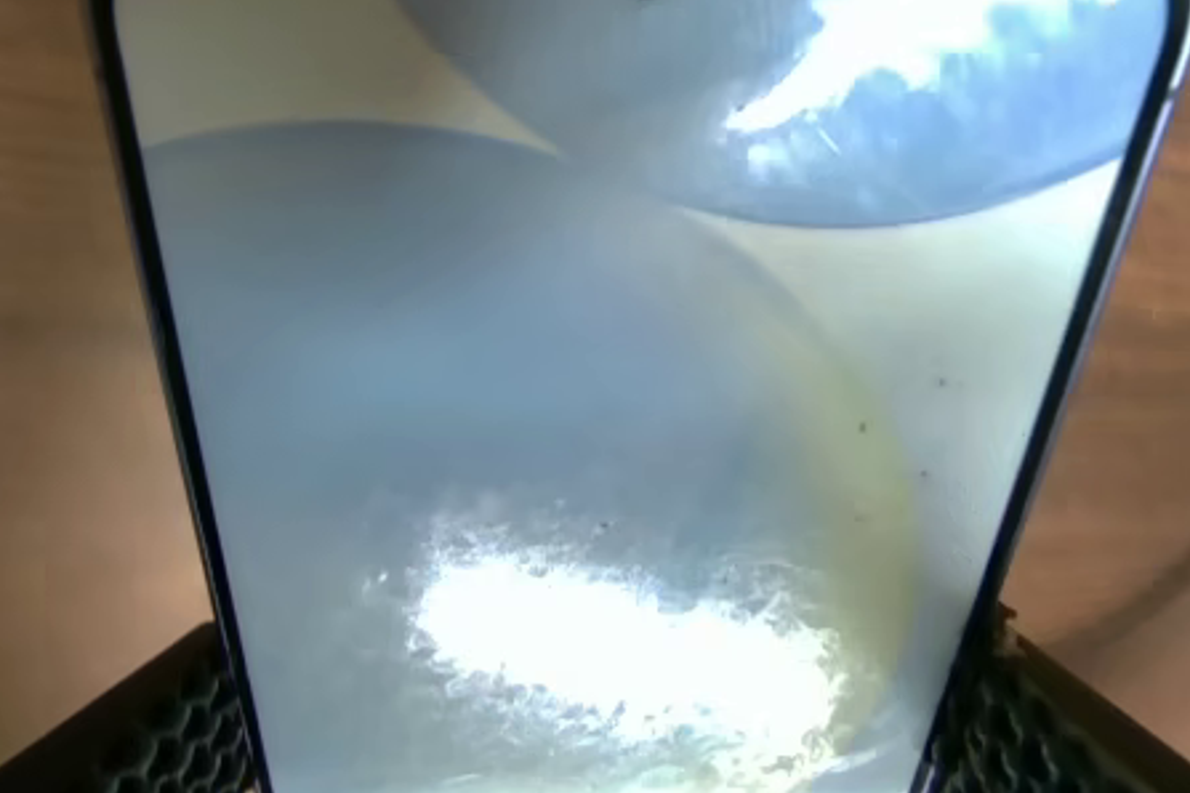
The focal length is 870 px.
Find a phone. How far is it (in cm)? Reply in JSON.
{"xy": [637, 176], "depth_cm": 6.4}
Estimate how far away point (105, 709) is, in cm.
7.1
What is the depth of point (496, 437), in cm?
7.5
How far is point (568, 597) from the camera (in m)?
0.083
